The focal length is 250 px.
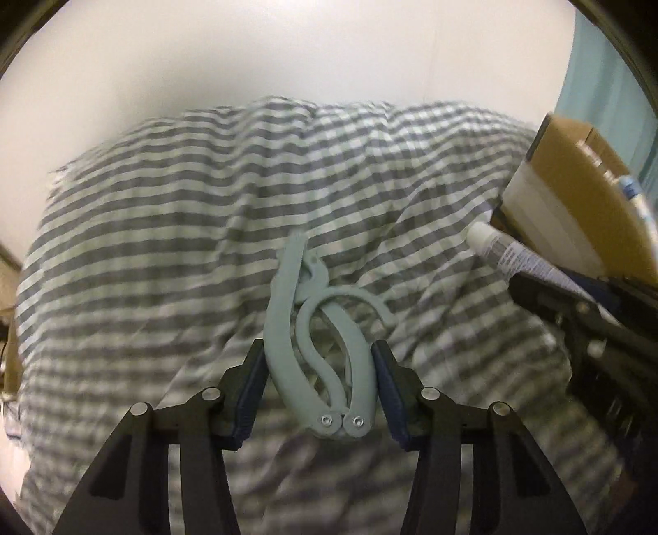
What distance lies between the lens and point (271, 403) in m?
0.125

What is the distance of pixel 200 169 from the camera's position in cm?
16.7

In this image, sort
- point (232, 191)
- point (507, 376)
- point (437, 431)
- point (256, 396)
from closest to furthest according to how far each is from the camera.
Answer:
point (437, 431), point (256, 396), point (507, 376), point (232, 191)

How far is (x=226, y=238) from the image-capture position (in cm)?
16.4

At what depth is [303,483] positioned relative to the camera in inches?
3.48

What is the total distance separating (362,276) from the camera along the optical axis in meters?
0.170

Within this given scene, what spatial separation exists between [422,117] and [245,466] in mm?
325

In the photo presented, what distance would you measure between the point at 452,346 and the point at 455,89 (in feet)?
1.139

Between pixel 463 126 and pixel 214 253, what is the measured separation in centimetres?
26.9

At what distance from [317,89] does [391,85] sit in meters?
0.096

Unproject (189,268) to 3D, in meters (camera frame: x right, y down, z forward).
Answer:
(-0.087, -0.008, 0.154)

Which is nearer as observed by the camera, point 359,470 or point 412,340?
point 359,470

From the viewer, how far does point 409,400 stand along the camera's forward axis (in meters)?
0.079

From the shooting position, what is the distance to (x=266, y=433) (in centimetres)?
11.3

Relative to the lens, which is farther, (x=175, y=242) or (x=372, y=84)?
(x=372, y=84)

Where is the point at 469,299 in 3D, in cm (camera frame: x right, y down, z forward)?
(10.1, 1.3, 15.0)

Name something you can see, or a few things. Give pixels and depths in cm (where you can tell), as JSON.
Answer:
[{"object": "grey checked cloth", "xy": [164, 246], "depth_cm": 14.6}, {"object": "box", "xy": [576, 197]}, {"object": "pale green folding hanger", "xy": [316, 324]}]

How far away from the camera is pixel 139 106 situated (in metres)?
0.186
